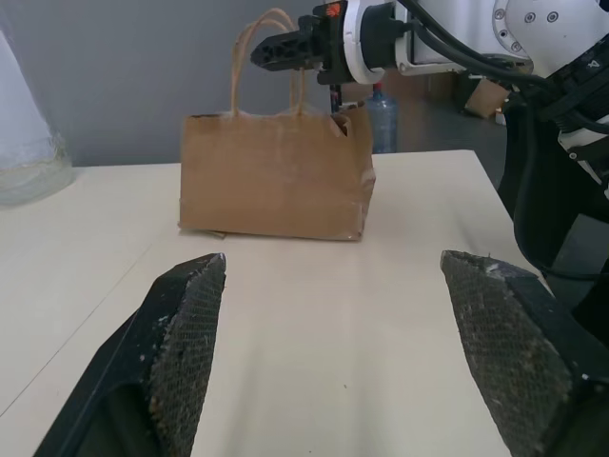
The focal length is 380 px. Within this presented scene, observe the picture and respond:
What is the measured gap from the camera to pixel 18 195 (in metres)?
0.619

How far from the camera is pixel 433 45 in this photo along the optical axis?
243 millimetres

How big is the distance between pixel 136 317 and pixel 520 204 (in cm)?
30.9

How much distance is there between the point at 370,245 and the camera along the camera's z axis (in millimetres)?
396

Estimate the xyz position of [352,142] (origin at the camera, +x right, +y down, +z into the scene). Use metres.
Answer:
(0.045, -0.082, 0.361)

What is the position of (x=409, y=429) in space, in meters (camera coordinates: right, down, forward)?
(0.063, 0.122, 0.228)

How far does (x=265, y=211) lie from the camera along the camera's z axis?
0.417m

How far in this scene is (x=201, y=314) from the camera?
0.264ft

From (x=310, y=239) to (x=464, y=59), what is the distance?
23.8 centimetres

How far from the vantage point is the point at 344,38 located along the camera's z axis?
277 mm

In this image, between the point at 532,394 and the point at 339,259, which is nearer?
the point at 532,394

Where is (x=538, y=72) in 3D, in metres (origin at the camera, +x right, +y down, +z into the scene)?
(0.145, -0.097, 0.234)

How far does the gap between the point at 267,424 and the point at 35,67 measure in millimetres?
844

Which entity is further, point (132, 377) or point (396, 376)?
point (396, 376)

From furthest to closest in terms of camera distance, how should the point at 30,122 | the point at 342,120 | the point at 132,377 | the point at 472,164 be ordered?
1. the point at 30,122
2. the point at 472,164
3. the point at 342,120
4. the point at 132,377

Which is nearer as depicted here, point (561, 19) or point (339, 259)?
point (561, 19)

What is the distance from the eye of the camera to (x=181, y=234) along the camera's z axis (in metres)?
0.464

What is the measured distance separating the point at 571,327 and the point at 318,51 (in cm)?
28.2

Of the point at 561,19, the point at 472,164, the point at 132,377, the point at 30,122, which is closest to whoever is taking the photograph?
the point at 132,377

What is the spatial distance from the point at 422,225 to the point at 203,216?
24.9cm

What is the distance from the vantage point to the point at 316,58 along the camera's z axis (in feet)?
0.983

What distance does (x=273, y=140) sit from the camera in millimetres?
396

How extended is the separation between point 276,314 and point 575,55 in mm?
275
